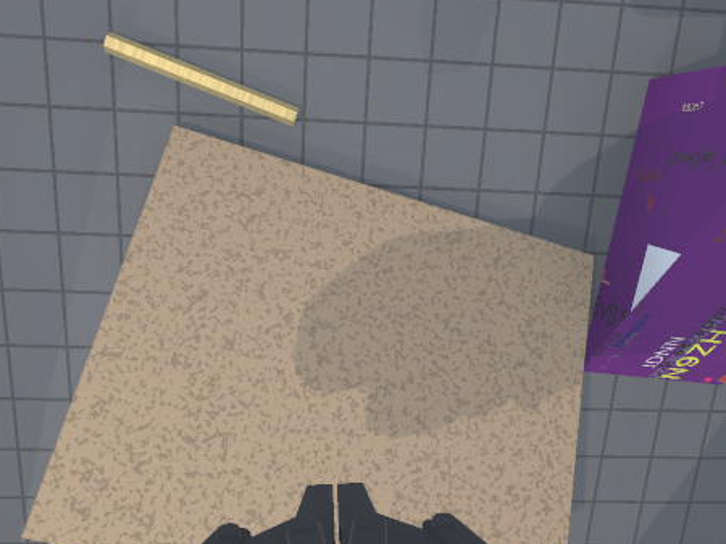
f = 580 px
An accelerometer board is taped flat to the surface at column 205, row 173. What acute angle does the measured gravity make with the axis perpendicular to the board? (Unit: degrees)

31

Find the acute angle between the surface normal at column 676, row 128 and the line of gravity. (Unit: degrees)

90

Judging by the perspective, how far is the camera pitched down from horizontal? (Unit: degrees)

76

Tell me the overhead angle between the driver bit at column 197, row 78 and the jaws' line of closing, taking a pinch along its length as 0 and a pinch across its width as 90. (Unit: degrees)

23

